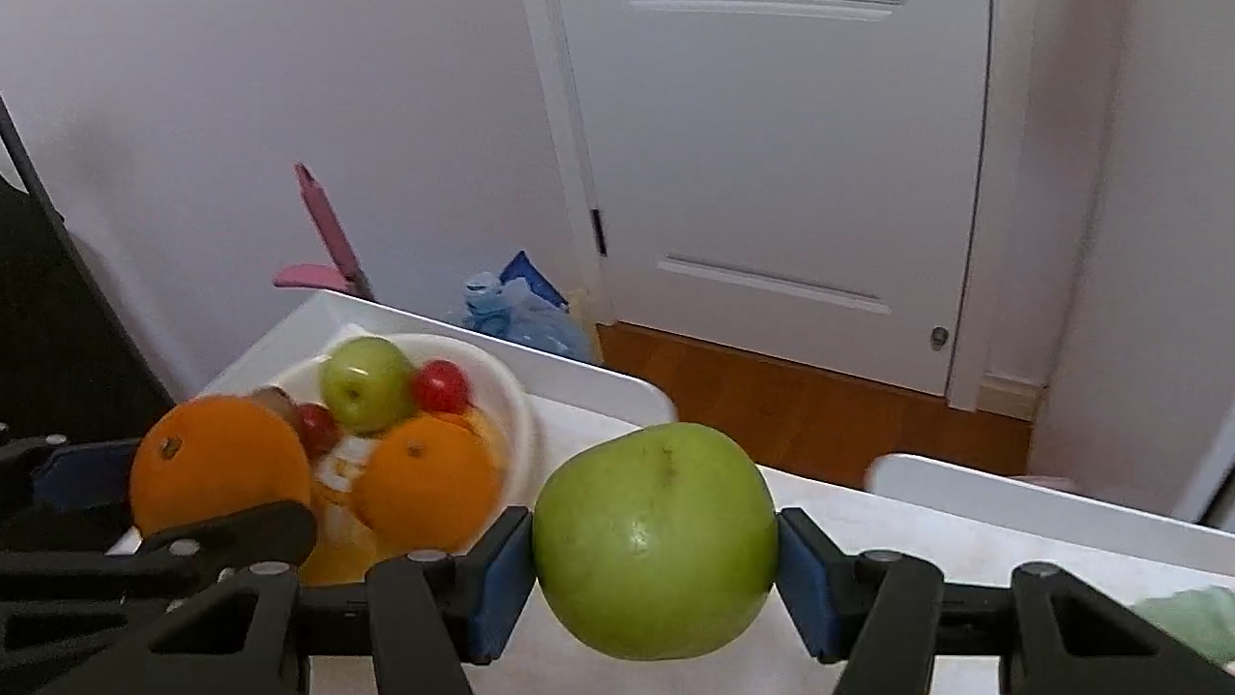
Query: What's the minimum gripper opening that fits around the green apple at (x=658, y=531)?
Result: My estimate is 0.042 meters.
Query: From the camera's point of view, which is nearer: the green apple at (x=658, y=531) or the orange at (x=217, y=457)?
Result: The green apple is closest.
